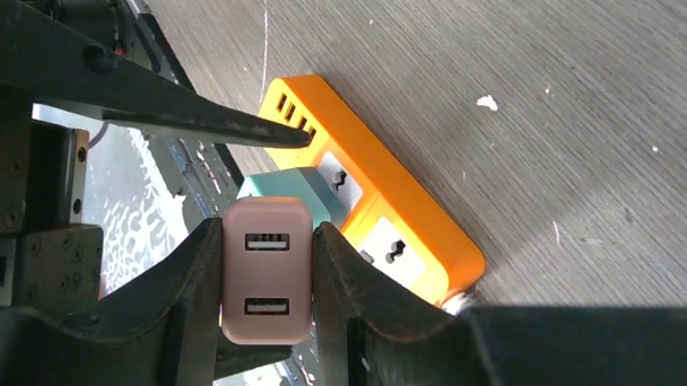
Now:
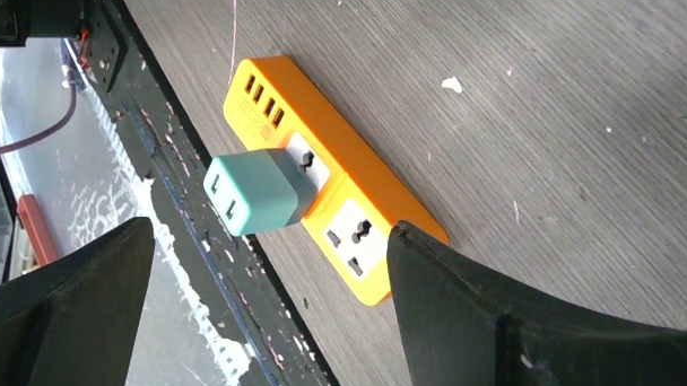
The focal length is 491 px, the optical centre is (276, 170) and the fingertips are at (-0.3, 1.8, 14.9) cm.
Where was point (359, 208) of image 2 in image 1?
[393, 227]
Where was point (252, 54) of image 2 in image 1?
[283, 73]
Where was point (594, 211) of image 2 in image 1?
[641, 234]
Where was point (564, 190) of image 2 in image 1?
[608, 211]
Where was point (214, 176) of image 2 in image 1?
[246, 195]
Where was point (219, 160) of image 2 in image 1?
[251, 179]
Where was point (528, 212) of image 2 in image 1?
[569, 234]
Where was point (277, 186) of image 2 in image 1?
[309, 204]
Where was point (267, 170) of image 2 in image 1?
[299, 189]
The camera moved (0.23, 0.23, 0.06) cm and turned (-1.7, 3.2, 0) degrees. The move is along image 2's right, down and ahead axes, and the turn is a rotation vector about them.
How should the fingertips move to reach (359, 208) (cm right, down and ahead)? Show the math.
Same point in image 1: (393, 227)
Lens distortion: small
Corrected for the turn = (393, 227) rotated by (1.7, -3.2, 0) degrees = (364, 212)
Parallax in x = 364 - 359 = 5 px, too small to triangulate
Estimated depth ≈ 24.6 cm
Right of the camera = (x - centre x) × depth / focal length = (359 - 276) × 24.6 / 491 = 4.2 cm
Down from the camera = (y - centre y) × depth / focal length = (208 - 170) × 24.6 / 491 = 1.9 cm
Offset = (right, down, depth) - fingertips = (4.2, 1.9, 24.6) - (-0.3, 1.8, 14.9) = (4.5, 0.1, 9.7) cm
If I closed now, would that point be between the fingertips? no
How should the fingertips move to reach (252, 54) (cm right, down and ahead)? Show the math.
Same point in image 1: (283, 73)
Lens distortion: small
Corrected for the turn = (283, 73) rotated by (1.7, -3.2, 0) degrees = (256, 58)
Parallax in x = 256 - 252 = 4 px, too small to triangulate
Estimated depth ≈ 33.7 cm
Right of the camera = (x - centre x) × depth / focal length = (252 - 276) × 33.7 / 491 = -1.6 cm
Down from the camera = (y - centre y) × depth / focal length = (54 - 170) × 33.7 / 491 = -8.0 cm
Offset = (right, down, depth) - fingertips = (-1.6, -8.0, 33.7) - (-0.3, 1.8, 14.9) = (-1.3, -9.8, 18.8) cm
If I closed now, would that point be between the fingertips? no
